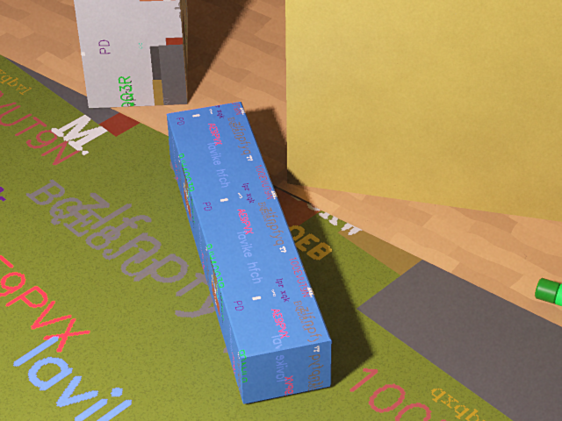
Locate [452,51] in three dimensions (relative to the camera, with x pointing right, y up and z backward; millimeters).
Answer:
(87, 81, -674)

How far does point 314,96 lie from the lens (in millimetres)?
713

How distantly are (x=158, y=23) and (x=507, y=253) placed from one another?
24.1 centimetres

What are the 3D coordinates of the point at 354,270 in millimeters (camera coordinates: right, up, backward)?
(39, -32, -710)

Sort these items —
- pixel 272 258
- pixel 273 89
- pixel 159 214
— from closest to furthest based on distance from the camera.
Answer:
1. pixel 272 258
2. pixel 159 214
3. pixel 273 89

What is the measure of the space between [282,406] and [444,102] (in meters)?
0.18

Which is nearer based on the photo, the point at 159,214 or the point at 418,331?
the point at 418,331

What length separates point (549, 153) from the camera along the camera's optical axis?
0.70m

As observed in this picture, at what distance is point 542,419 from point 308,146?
0.20 meters

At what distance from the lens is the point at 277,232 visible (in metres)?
0.68

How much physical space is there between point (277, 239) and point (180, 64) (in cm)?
16.6

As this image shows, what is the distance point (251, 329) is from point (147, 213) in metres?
0.14

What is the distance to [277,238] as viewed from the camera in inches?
26.63

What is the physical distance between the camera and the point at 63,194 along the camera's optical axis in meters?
0.76

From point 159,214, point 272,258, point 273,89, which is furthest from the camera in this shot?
point 273,89

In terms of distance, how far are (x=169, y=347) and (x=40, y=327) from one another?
6.9 cm

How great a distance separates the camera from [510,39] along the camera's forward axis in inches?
26.07

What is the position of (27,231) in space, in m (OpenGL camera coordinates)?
(-0.140, -0.012, -0.735)

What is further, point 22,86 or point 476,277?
point 22,86

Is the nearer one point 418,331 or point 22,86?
point 418,331

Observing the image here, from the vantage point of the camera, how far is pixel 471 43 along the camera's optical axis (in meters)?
0.67

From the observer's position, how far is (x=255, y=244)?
0.67 metres

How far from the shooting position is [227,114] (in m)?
0.75
